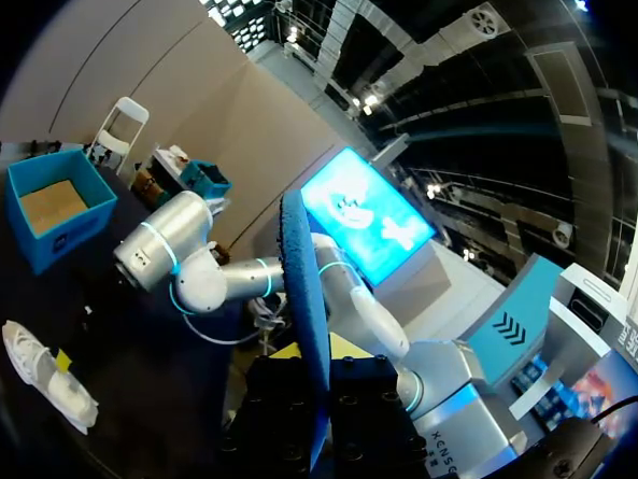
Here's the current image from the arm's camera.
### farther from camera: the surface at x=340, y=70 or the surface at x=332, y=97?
The surface at x=332, y=97 is the farther one.

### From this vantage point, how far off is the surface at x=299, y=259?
Somewhere near 0.2 ft.

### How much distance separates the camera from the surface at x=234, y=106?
It's 6.7 ft away.

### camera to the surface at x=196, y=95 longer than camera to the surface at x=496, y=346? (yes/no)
yes

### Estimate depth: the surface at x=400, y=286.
Close to 8.0 ft.

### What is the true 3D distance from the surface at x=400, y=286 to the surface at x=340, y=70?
Roughly 23.0 ft in a straight line.

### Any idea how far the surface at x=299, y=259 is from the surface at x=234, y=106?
Estimated: 8.6 ft.

